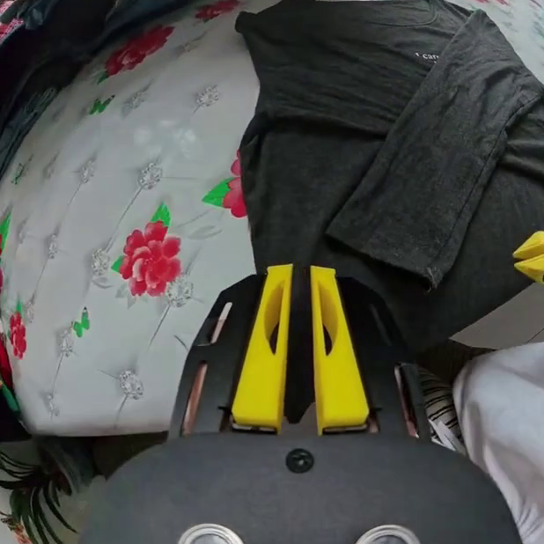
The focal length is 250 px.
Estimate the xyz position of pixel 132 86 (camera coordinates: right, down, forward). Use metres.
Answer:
(-0.238, -0.295, 0.303)

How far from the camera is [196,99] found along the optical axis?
0.273 meters

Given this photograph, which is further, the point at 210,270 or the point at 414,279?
the point at 210,270

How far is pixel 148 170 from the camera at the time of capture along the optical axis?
0.902 ft

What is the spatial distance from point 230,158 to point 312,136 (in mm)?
92

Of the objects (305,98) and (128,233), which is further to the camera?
(128,233)

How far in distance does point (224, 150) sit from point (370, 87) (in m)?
0.186

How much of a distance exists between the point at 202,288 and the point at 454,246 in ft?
0.808

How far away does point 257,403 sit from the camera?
6.5 cm

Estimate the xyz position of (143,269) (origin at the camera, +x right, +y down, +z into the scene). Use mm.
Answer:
(-145, -2, 261)

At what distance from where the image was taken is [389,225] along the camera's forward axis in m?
0.209

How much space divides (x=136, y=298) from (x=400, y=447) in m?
0.281

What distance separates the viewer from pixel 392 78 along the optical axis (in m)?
0.224

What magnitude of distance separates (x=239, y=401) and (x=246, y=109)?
300 mm

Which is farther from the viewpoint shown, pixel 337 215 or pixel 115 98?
pixel 115 98

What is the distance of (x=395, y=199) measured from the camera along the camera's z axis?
211 mm

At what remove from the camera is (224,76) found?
271mm

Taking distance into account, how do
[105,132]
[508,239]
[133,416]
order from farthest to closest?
[105,132] > [133,416] > [508,239]

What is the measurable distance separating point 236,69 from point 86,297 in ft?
1.170

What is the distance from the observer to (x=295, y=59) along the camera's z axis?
9.51 inches

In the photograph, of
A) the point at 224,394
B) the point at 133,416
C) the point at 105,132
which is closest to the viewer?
the point at 224,394

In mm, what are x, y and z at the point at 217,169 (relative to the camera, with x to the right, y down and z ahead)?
(-62, -112, 258)

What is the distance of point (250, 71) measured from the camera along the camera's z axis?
265 mm
